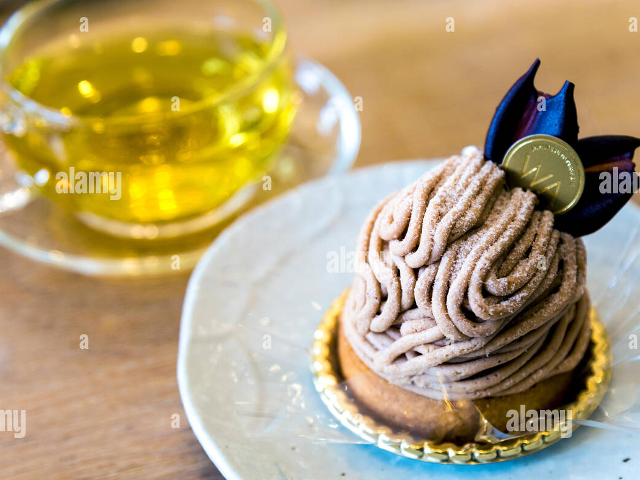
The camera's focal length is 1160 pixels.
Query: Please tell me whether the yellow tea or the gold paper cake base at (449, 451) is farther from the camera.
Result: I'd go with the yellow tea.
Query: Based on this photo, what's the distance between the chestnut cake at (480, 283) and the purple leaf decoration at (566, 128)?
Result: It's about 4.3 cm.
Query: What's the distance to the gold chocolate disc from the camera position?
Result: Around 28.0 cm.
